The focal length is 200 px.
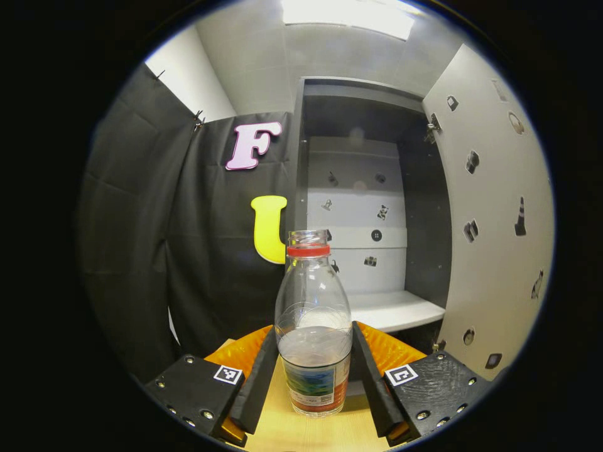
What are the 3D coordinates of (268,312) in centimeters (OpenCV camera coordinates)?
(-15.3, 43.9, 81.6)

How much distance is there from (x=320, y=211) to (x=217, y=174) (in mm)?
598

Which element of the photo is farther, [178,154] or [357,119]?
[178,154]

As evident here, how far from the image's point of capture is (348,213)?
65.7 cm

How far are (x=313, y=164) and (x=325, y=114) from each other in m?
0.207

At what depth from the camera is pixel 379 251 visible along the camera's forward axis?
63.3cm

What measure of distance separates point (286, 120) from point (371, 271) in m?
0.956

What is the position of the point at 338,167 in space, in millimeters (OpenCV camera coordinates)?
(126, -234, 665)

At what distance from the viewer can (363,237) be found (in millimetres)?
646

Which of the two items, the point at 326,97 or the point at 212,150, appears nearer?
the point at 326,97

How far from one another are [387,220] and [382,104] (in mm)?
437

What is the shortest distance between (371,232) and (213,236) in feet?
2.209

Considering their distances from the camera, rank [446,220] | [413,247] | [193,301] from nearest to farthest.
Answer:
1. [446,220]
2. [413,247]
3. [193,301]

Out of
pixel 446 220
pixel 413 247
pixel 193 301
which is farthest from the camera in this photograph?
pixel 193 301

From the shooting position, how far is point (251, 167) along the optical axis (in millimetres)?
919

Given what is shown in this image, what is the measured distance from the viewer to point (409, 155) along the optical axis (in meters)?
0.586

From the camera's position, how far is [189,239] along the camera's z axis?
0.858 m

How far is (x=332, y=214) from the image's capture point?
25.92 inches

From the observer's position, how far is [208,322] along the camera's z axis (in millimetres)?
816

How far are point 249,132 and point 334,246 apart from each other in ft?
2.664

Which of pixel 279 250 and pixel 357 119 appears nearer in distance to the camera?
pixel 357 119

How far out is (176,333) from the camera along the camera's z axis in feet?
2.638

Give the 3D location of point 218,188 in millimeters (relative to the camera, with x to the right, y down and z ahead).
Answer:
(-402, -205, 899)
